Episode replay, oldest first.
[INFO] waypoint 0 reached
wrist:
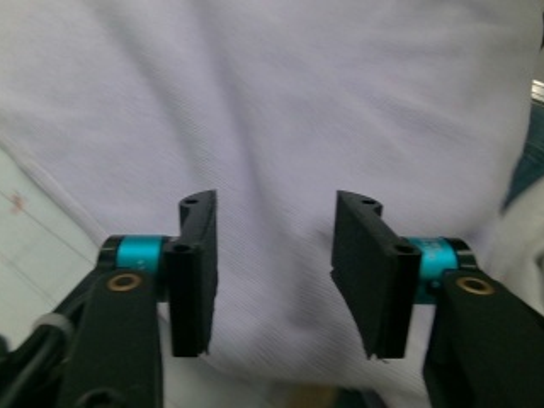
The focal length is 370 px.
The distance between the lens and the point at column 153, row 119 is 18.6 centimetres.
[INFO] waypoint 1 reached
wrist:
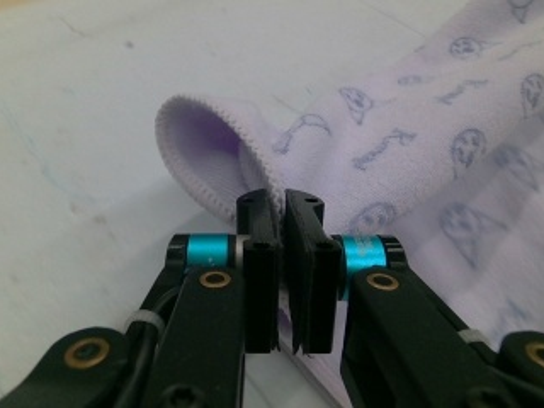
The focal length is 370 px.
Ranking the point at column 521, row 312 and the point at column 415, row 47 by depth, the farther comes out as the point at column 415, row 47.
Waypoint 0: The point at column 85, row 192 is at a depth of 16.7 centimetres.
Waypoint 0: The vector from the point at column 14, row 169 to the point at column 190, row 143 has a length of 9.0 centimetres.
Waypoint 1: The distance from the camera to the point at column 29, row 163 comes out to 17.8 centimetres.
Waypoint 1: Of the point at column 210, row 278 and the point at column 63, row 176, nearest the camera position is the point at column 210, row 278.
